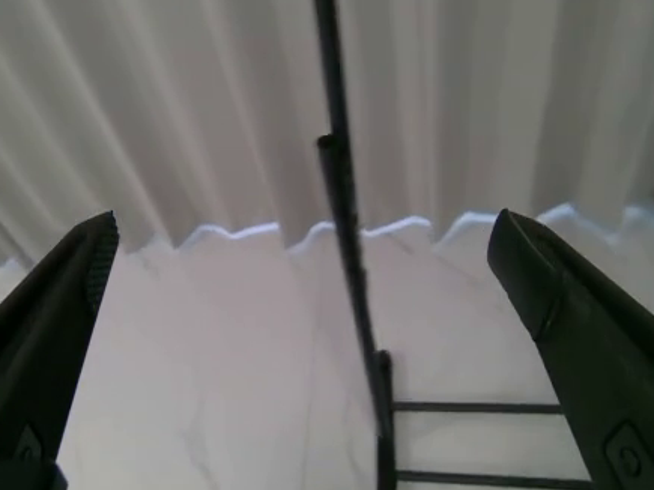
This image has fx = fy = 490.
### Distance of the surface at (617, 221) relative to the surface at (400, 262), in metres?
0.539 m.

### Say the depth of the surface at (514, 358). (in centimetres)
113.1 cm.

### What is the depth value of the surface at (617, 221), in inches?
51.6 in.

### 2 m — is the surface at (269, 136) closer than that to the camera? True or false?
True.

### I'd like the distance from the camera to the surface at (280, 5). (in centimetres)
101.9 cm.

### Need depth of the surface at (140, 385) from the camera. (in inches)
47.2 in.

